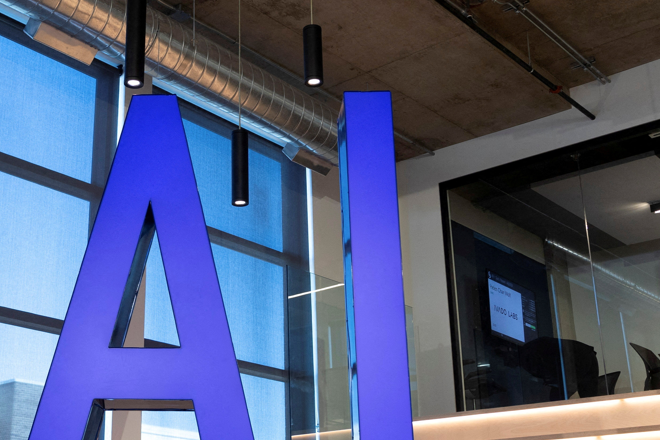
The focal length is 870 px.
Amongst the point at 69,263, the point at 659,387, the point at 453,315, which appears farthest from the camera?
the point at 453,315

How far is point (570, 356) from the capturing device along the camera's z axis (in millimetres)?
7795

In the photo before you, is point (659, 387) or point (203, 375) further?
point (659, 387)

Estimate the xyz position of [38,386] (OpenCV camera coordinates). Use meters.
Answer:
(-1.93, 1.11, 5.55)

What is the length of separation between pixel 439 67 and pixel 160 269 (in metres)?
2.98

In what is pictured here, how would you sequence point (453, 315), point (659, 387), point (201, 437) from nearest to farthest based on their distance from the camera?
point (201, 437) → point (659, 387) → point (453, 315)

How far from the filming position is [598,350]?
7674mm

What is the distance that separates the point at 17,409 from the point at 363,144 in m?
3.19

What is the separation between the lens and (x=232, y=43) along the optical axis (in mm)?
7070

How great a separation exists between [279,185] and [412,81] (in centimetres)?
150

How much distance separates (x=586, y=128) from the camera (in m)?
8.29

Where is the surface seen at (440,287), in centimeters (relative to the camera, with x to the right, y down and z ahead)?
(108, 67, 877)

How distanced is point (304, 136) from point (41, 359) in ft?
8.92

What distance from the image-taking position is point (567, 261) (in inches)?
318

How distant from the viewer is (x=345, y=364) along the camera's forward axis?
6.30 meters

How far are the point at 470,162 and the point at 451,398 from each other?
2.34m

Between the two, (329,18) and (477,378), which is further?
(477,378)

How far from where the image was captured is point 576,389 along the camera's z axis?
7657 mm

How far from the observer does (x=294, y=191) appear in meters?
8.10

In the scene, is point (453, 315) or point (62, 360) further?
point (453, 315)

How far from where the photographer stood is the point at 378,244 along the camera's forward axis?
11.4ft

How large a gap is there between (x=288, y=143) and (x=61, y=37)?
7.15 feet

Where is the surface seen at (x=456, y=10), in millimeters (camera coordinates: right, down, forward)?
(950, -1596, 6816)
